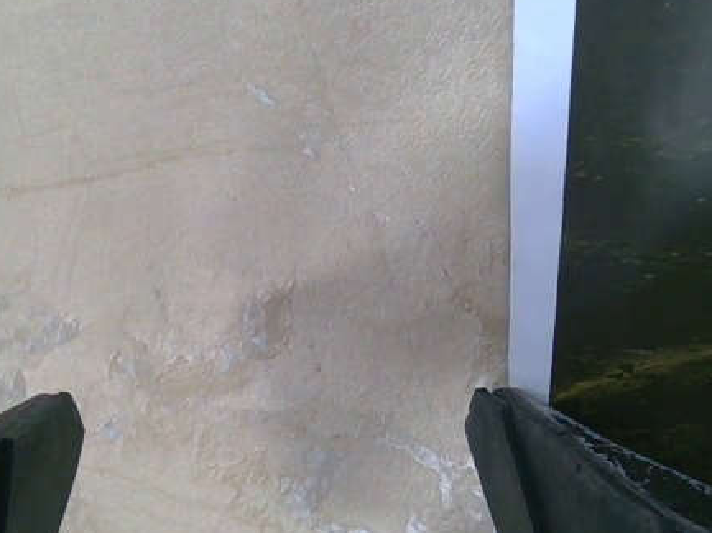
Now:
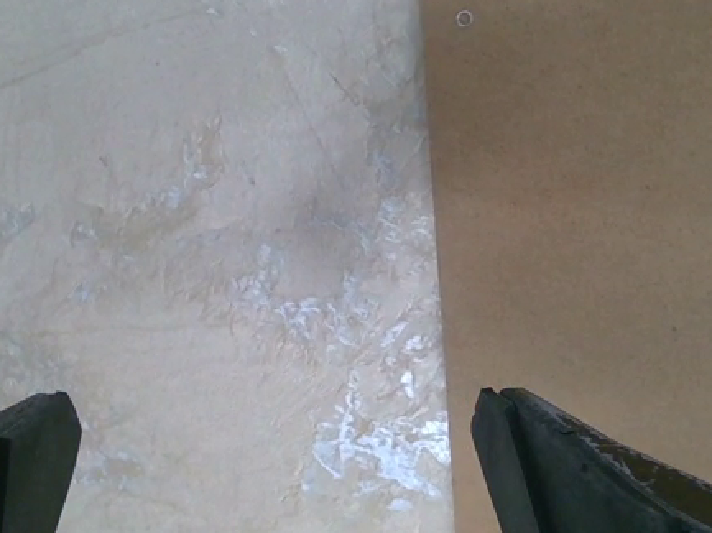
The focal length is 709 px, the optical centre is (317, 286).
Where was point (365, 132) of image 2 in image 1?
[472, 349]
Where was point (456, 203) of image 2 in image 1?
hidden
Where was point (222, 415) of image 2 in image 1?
out of view
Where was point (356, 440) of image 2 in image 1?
out of view
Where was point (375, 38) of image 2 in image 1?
[509, 233]
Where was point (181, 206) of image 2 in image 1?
[232, 370]
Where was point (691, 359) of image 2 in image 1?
out of view
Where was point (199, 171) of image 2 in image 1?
[259, 337]
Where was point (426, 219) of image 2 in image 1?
hidden
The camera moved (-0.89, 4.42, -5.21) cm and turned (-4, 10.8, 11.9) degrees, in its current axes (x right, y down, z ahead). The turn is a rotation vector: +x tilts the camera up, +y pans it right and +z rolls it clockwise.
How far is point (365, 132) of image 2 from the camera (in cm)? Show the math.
Same point in image 1: (472, 349)
Lens distortion: small
With the camera's turn undone = (472, 349) rotated by (4, -10.8, -11.9) degrees = (341, 280)
Disparity in y = 280 - 132 = 148 px
Pixels from centre = 280 - 286 = -6 px
Depth = (focal length × move down - pixels from centre × move ahead) / disparity = (709 × 4.42 - (-6) × (-5.21)) / 148 = (3133.78 - 31.26) / 148 = 3102.52 / 148 = 21.0 cm
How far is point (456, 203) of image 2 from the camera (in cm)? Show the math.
Same point in image 1: hidden, so can't triangulate
Estimated depth ≈ 20.7 cm
